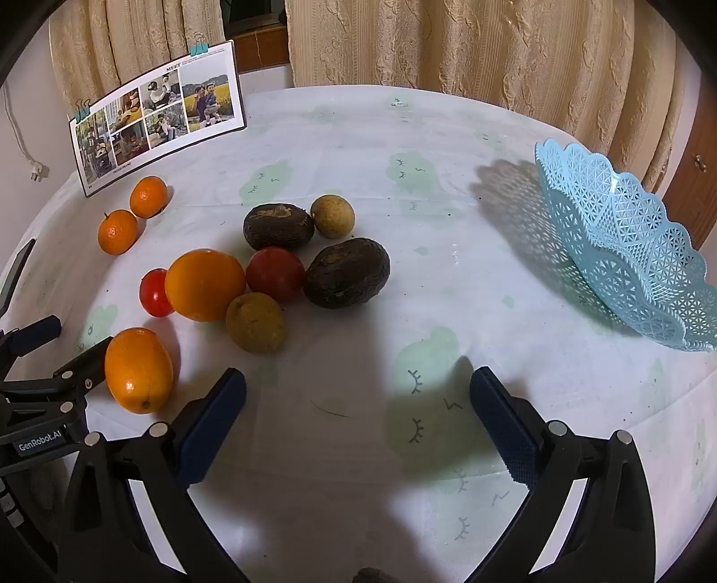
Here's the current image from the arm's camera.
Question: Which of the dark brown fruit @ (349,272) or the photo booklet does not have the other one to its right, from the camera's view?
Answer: the dark brown fruit

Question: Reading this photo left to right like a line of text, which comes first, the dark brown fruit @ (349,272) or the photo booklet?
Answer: the photo booklet

